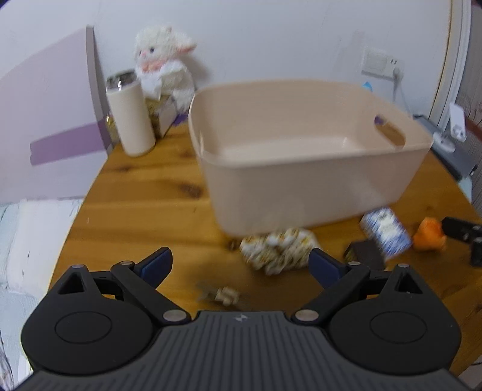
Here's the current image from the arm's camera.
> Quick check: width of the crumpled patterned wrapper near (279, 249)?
4 centimetres
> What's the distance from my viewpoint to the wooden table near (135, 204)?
30 centimetres
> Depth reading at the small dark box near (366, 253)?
20 centimetres
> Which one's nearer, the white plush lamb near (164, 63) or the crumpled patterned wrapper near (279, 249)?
the crumpled patterned wrapper
